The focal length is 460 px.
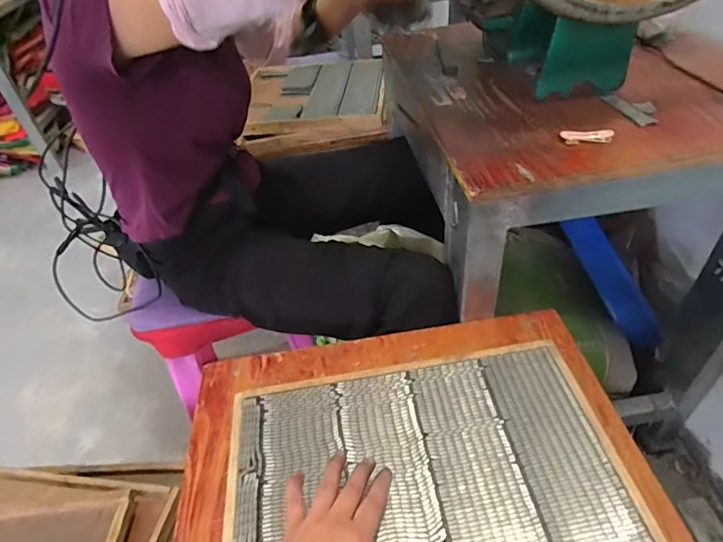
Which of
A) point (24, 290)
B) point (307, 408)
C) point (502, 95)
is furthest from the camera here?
point (24, 290)

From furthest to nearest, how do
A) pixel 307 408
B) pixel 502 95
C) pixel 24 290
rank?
1. pixel 24 290
2. pixel 502 95
3. pixel 307 408

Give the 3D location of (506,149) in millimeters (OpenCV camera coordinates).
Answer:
(175, -147, 555)

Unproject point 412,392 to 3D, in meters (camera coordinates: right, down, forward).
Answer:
(0.060, 0.143, 0.543)

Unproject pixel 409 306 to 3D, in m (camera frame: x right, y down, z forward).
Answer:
(0.067, 0.050, 0.640)

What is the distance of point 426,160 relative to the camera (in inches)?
27.72

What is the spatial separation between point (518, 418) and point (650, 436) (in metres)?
0.687

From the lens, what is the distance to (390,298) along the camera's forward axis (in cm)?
63.4

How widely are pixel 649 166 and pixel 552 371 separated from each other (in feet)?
0.834

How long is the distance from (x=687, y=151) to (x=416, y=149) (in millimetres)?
372

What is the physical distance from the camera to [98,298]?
86.7cm

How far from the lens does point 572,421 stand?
49.6 centimetres

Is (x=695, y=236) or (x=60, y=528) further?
(x=695, y=236)

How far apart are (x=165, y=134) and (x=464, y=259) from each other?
41.6 centimetres

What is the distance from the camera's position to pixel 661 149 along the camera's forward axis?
520mm

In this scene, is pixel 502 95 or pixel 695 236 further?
pixel 695 236

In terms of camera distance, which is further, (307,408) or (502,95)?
(502,95)

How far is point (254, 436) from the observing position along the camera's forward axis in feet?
1.709

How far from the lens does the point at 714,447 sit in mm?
905

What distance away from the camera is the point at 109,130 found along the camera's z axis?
0.573m

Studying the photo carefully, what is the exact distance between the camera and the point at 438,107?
26.01 inches

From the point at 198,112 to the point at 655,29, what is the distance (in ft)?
2.367

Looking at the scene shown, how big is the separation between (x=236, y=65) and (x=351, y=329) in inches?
16.79
